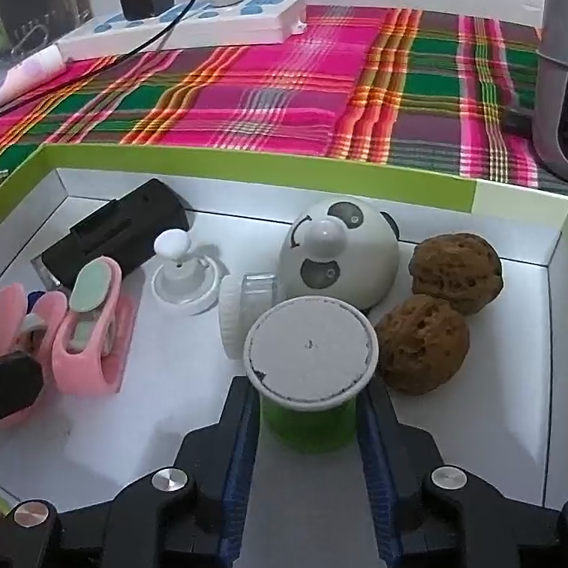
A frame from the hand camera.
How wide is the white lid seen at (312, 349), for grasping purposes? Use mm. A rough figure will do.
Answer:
33 millimetres
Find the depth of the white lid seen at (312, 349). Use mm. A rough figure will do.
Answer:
112 millimetres
